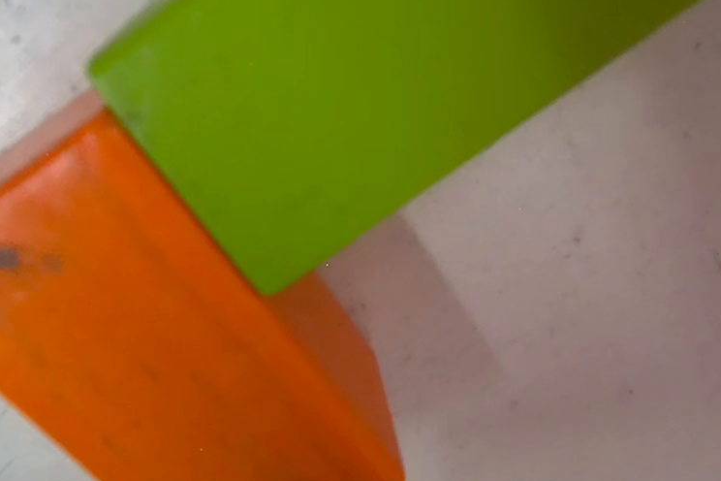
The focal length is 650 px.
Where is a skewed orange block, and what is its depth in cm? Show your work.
Location: (207, 390)
Edges: (74, 457), (238, 271)
Size in the image = √((238 - 74)² + (457 - 271)²) = 248 px
Actual size ≈ 3.0 cm
Depth = focal length × actual size / size in the image = 650 × 3.0 / 248 = 7.9 cm
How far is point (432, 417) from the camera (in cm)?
12.4
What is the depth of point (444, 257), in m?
0.11
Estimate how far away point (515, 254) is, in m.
0.11
